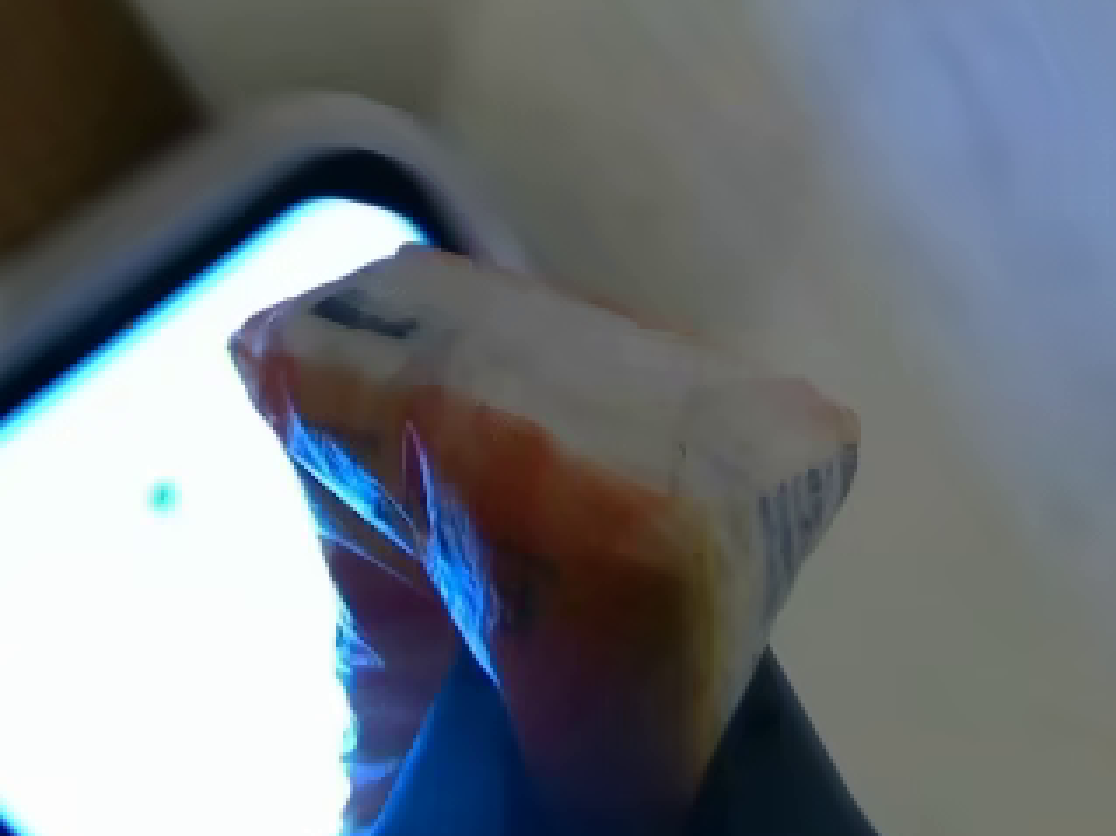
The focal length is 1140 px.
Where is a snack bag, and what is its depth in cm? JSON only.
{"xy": [575, 480], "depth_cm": 7.6}
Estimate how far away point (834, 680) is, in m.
0.24
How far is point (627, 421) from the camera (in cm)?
8.0
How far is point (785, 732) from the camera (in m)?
0.07
